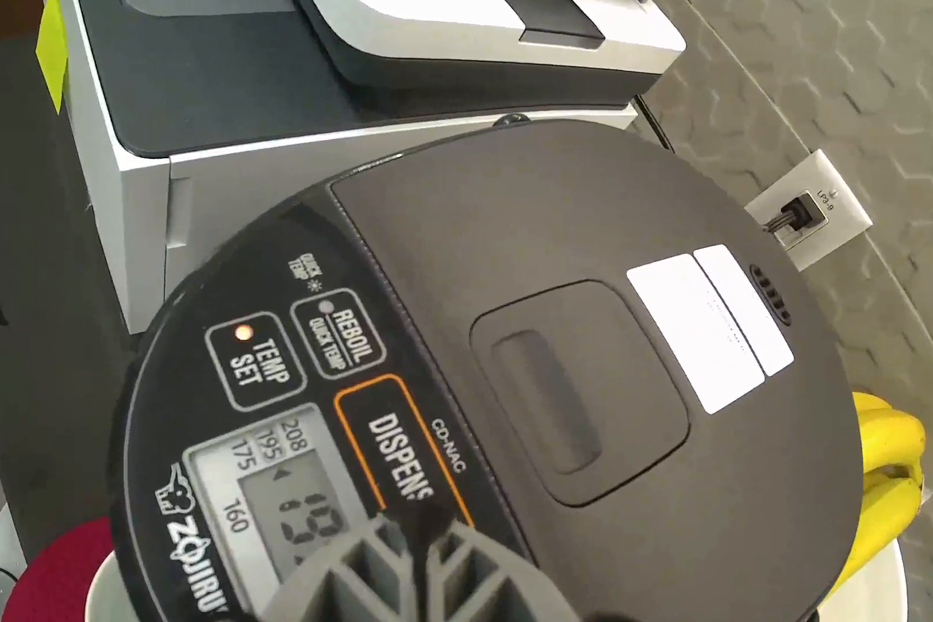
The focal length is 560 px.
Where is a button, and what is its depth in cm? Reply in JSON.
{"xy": [252, 353], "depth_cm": 13.2}
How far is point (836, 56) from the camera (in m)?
0.38
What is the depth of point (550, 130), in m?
0.21
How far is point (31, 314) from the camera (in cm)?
41.4
